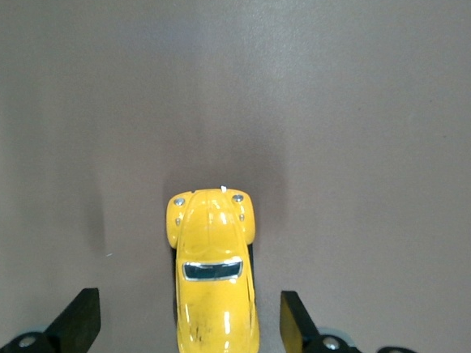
To point right at the yellow beetle car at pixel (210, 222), the image-frame shift for the gripper is up.
